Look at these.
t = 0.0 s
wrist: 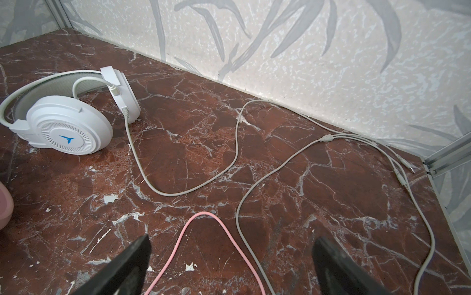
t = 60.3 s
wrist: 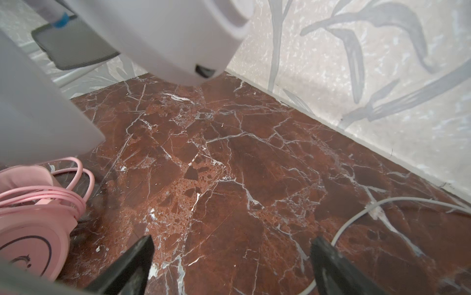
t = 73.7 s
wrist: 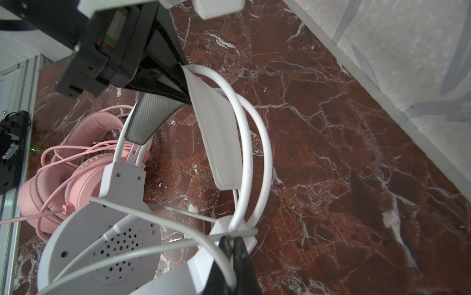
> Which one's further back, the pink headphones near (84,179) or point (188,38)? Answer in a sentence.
Depth comparison of the pink headphones near (84,179) and point (188,38): the farther is point (188,38).
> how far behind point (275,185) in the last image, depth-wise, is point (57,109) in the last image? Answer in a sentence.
Taking point (275,185) in the last image as the reference, point (57,109) in the last image is farther away by 15.1 centimeters.
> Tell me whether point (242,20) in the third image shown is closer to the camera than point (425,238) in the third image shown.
No.
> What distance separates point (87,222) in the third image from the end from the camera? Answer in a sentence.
Point (87,222) in the third image from the end is at a depth of 23.6 centimeters.
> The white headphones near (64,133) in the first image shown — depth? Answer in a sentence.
The range from the camera to the white headphones near (64,133) in the first image shown is 24.2 centimeters.
